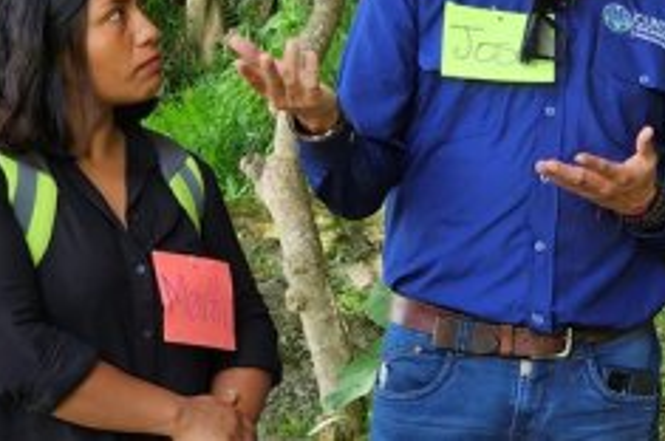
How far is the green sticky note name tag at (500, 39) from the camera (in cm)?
276.2
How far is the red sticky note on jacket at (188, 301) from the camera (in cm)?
285.0
